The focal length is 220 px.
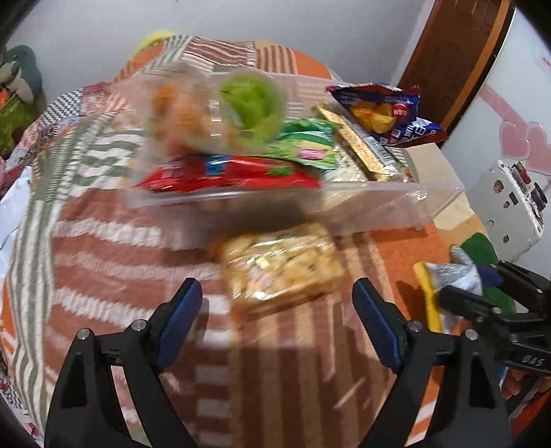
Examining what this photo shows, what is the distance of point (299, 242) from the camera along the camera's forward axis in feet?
0.44

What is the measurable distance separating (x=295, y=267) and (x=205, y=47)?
23.98 inches

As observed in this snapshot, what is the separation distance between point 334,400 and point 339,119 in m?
0.22

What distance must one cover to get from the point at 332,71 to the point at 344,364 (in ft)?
2.45

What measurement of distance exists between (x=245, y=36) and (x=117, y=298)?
156.1cm

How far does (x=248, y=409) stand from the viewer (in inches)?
3.75

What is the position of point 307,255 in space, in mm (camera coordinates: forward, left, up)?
(130, -19, -19)

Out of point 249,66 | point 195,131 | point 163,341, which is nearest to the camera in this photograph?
point 163,341

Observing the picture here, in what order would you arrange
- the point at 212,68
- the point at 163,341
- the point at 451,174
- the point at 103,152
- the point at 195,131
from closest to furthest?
the point at 163,341 < the point at 195,131 < the point at 103,152 < the point at 451,174 < the point at 212,68

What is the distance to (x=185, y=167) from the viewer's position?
0.327 ft

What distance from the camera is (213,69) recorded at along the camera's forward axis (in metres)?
0.41

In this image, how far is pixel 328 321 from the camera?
0.13 metres

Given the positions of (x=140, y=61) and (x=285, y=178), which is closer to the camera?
(x=285, y=178)

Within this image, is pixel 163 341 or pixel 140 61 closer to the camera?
pixel 163 341

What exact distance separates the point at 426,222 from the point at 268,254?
18.3 centimetres

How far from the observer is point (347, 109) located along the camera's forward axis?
0.17m

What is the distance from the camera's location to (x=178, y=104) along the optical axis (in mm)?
85

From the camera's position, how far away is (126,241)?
151 millimetres

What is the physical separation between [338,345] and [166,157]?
0.15m

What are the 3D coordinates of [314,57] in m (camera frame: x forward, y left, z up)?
(1.321, -0.297, 1.289)

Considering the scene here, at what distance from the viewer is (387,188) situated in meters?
0.12

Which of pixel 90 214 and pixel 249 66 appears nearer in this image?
pixel 90 214

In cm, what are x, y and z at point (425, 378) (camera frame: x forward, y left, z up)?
(4.3, -4.6, -4.8)
